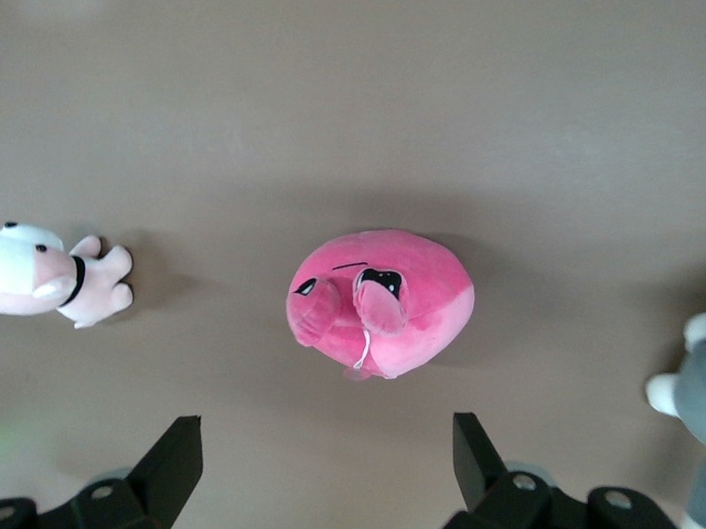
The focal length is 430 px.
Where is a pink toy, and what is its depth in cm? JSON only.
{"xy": [381, 298], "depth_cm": 31.5}
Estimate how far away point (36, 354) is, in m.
0.74
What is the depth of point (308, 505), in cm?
61.1
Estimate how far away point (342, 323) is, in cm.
36.3
